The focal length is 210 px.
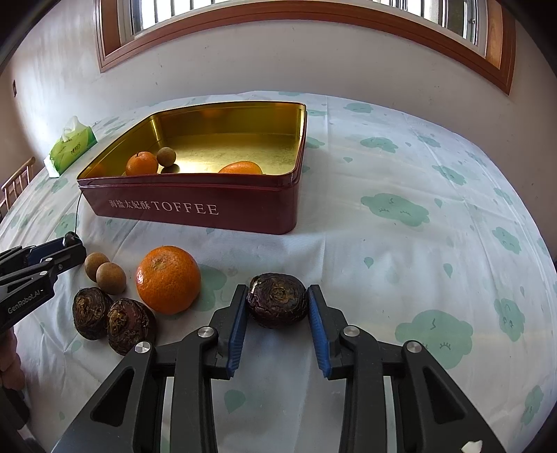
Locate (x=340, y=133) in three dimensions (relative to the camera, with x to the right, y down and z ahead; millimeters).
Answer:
(95, -154, 284)

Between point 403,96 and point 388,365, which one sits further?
point 403,96

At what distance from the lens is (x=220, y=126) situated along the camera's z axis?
0.890 ft

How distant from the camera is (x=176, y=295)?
0.347ft

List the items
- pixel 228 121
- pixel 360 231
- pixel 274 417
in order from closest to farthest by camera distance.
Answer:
pixel 274 417, pixel 360 231, pixel 228 121

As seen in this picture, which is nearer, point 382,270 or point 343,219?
point 382,270

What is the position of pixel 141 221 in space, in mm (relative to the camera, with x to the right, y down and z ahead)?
(-129, -14, 173)

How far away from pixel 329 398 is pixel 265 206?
0.124m

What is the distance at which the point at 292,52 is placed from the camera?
0.430 metres

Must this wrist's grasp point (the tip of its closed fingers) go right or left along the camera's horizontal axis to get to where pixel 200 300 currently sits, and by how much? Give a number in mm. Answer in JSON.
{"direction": "left", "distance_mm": 50}

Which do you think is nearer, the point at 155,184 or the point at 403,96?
the point at 155,184

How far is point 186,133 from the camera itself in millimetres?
282

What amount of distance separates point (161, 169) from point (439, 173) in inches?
14.74

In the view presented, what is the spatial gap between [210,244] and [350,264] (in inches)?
4.04

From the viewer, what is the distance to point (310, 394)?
0.090 m

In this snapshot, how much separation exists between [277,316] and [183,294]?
53 mm

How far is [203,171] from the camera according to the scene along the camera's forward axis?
21.9cm

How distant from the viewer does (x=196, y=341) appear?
0.070 metres

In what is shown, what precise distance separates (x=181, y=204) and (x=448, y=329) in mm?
219

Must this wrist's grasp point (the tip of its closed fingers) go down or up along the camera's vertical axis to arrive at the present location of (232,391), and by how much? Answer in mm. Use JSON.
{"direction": "down", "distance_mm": 47}

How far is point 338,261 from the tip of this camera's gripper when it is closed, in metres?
0.048

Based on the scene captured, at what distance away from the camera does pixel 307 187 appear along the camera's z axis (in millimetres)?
197

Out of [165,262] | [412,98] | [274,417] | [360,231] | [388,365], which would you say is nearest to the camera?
[388,365]

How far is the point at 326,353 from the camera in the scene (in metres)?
0.070

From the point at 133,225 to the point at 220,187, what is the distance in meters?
0.109

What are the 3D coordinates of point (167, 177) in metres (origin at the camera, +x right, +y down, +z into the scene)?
(-0.076, -0.041, 0.131)

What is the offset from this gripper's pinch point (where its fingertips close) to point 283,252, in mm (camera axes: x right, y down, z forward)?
(3, -26, 21)
